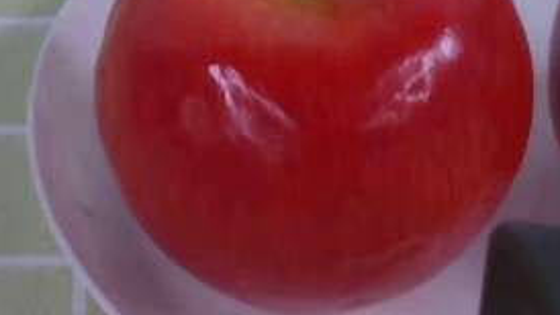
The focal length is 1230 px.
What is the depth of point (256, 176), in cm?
20.8
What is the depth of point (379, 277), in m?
0.220
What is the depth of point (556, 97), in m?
0.254
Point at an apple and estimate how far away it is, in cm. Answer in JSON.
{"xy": [313, 72], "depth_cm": 20.7}
